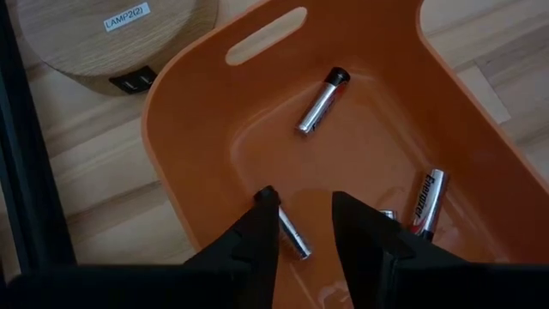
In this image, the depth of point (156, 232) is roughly 191mm.
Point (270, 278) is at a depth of 82mm.
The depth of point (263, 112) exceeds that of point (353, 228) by 107mm.
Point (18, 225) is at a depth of 182mm.
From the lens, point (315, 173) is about 182mm away.
